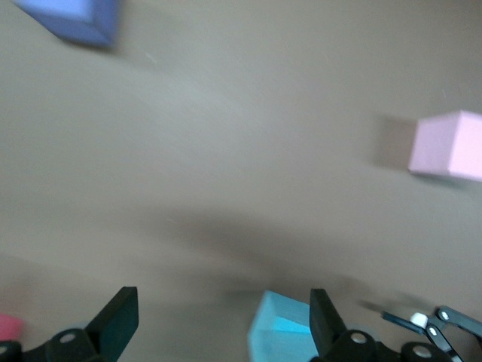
[INFO] fingers-to-blue block seen at <84, 22> vertical offset, gripper frame: Up by 197 mm
[INFO] the purple foam cube seen at <447, 145> forward separation from fingertips along the gripper's pointing direction: 130 mm
[INFO] the purple foam cube seen at <447, 145> lateral position vs fingertips: Right by 212 mm
[INFO] TCP approach offset of the blue block seen at <84, 22>: 109 mm
[INFO] the blue block seen at <84, 22> horizontal side vs hand: Left
